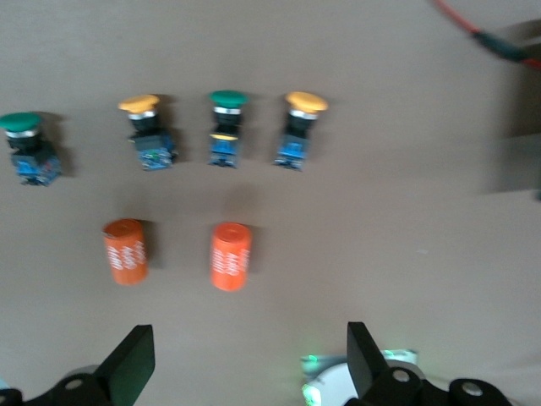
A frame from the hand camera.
**If we want the yellow-capped button at x=308, y=103 and the orange cylinder at x=122, y=234 less likely to touch, which way should the yellow-capped button at x=308, y=103 be nudged sideways in the picture, right or left?**
right

**If a reach ended at the orange cylinder at x=122, y=234 instead of the yellow-capped button at x=308, y=103, which way must the arm go to fix it, right or left?**
right

**If this picture were rotated 90 degrees counterclockwise, which of the yellow-capped button at x=308, y=103 or the orange cylinder at x=122, y=234 would be further left?**
the yellow-capped button

